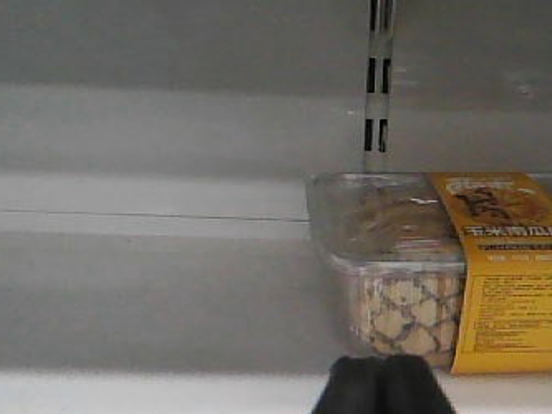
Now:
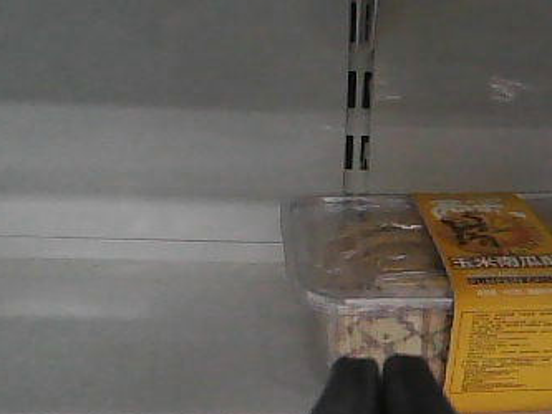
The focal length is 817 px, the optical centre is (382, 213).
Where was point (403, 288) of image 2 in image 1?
[420, 254]
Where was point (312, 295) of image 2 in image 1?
[336, 258]
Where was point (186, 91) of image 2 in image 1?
[216, 76]
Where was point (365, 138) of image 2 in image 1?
[384, 121]
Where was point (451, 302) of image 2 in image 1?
[464, 266]
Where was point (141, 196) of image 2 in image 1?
[173, 175]
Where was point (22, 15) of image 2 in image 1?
[65, 4]
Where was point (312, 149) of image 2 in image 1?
[334, 132]
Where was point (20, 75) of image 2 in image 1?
[62, 60]
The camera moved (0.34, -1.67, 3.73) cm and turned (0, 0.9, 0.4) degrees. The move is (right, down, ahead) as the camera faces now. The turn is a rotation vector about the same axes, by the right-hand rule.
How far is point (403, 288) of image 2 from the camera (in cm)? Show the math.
Same point in image 1: (420, 254)
Lens distortion: small
With the camera's turn undone = (420, 254) rotated by (0, -0.9, -0.4) degrees = (407, 254)
Disparity in y = 254 − 288 = -34 px
Pixels from centre = 254 − 213 = 41 px
Depth = (focal length × move down − pixels from centre × move ahead) / disparity = (817 × (-1.67) − 41 × 3.73) / (-34) = (-1364.39 − 152.93) / (-34) = -1517.32 / (-34) = 44.6 cm
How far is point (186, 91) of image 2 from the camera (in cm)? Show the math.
Same point in image 1: (216, 76)
Lens distortion: small
With the camera's turn undone = (216, 76) rotated by (0, -0.9, -0.4) degrees = (202, 77)
Disparity in x = 202 − 186 = 16 px
Pixels from centre = 202 − 382 = -180 px
Depth = (focal length × move right − pixels from centre × move ahead) / disparity = (817 × 0.34 − (-180) × 3.73) / 16 = (277.78 − (-671.4)) / 16 = 949.18 / 16 = 59.3 cm
